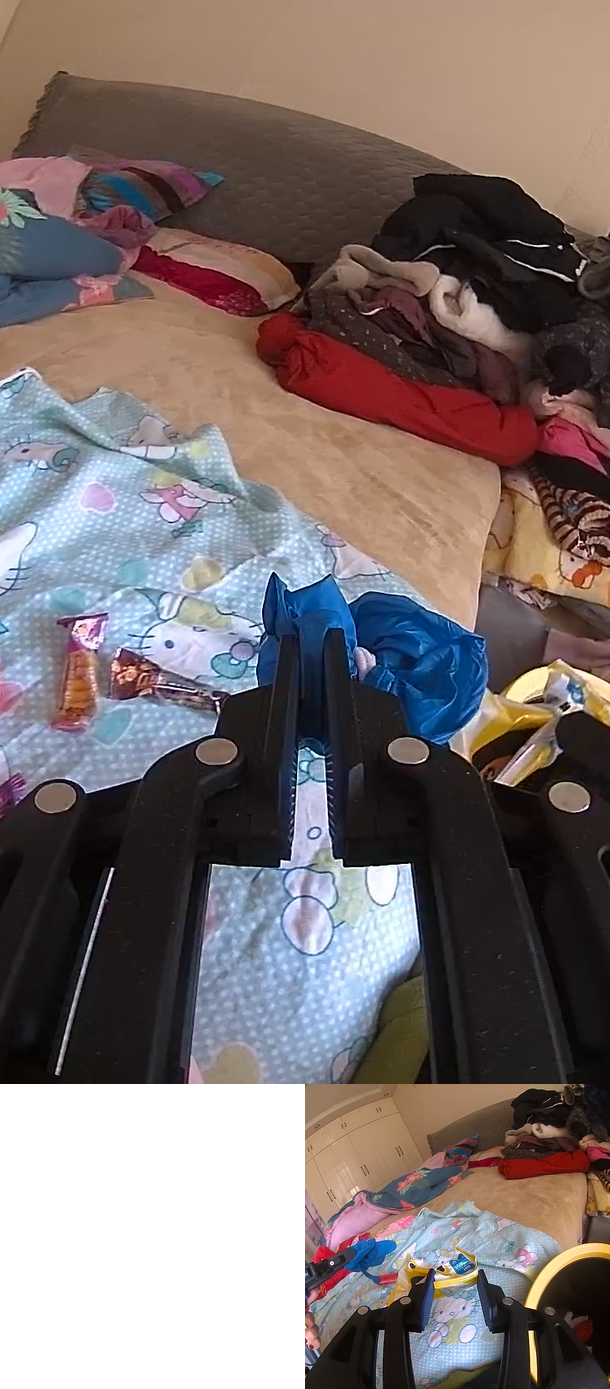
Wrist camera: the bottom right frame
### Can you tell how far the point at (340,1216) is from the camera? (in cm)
96.2 centimeters or so.

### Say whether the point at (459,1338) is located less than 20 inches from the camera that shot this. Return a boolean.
true

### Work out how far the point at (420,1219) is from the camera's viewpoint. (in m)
The point at (420,1219) sits about 0.618 meters away.

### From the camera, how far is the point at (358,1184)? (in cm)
About 210.0 centimeters from the camera.

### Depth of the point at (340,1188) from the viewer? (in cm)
Depth: 187.4 centimeters.

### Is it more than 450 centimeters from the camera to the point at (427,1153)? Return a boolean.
false

